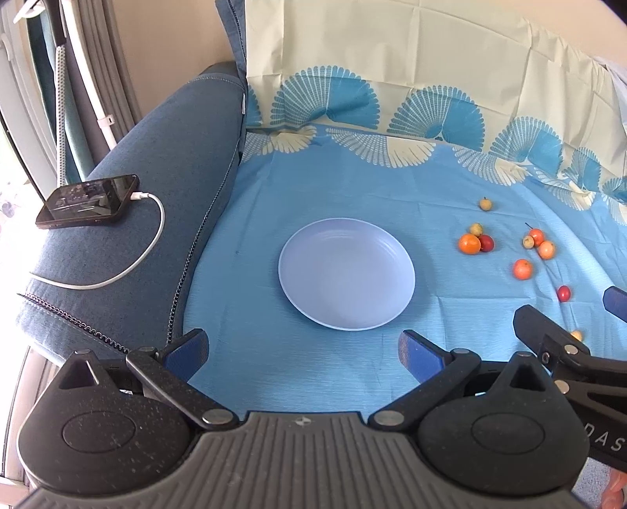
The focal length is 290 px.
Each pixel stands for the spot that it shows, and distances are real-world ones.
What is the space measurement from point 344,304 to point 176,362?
0.312 m

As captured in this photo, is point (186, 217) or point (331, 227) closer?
point (186, 217)

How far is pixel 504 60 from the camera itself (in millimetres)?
464

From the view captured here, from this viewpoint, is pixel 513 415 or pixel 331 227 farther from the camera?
pixel 331 227

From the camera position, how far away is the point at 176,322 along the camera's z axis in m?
0.337

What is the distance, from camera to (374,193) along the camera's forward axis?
1.785 ft

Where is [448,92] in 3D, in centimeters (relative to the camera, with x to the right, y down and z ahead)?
(34.5, -41.3, 55.8)

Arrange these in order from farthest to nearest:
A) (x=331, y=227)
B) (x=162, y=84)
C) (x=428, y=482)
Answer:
(x=162, y=84)
(x=331, y=227)
(x=428, y=482)

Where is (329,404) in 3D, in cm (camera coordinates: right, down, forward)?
(2.8, 16.9, 31.7)

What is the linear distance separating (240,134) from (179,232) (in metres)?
0.351

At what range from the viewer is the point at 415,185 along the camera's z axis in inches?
22.11

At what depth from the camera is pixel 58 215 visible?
0.877 feet

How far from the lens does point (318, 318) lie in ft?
1.221

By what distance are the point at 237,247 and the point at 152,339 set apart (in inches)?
7.98

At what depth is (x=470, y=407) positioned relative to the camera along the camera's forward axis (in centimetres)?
5.8

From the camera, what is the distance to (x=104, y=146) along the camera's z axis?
65.1 centimetres

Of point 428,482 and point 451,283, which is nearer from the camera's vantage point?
point 428,482

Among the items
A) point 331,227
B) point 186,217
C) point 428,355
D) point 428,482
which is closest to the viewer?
point 428,482

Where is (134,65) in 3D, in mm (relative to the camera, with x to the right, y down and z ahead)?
(-576, -662, 687)

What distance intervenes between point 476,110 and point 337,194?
0.456 meters

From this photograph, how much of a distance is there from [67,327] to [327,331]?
0.306m

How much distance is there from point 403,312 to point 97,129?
0.873 metres

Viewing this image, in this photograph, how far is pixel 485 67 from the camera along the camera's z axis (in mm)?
492
